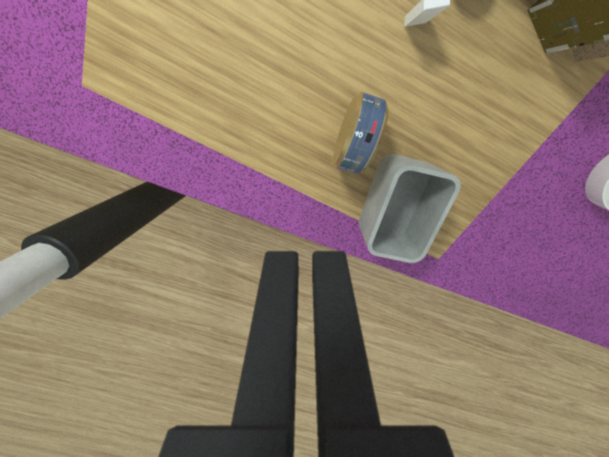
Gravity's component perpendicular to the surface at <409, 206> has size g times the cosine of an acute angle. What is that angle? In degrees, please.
0
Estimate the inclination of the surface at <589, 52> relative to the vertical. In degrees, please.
0
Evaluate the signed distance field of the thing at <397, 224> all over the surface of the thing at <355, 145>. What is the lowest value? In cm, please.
3.2
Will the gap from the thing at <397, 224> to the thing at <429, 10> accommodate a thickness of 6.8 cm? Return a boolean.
true
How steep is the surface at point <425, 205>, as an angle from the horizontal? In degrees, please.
90
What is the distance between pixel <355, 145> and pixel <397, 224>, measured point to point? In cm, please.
17.3
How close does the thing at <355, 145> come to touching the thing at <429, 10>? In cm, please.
7.6
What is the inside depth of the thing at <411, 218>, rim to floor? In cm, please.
6.6
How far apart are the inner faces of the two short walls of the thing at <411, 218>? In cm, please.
11.1
